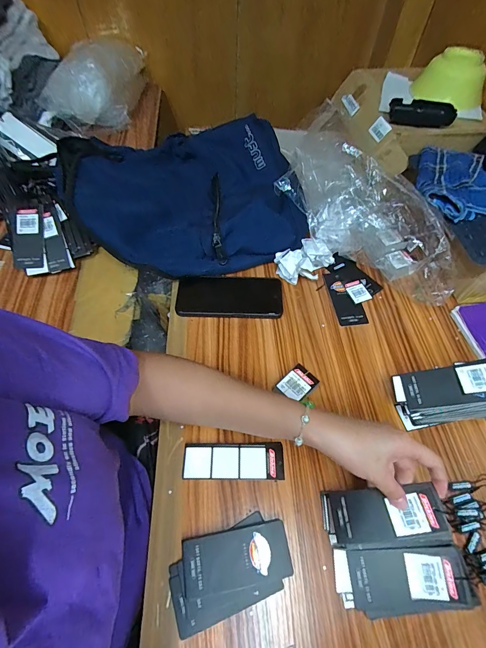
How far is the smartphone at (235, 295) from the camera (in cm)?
52.0
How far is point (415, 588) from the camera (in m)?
0.311
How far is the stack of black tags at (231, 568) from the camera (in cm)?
33.1
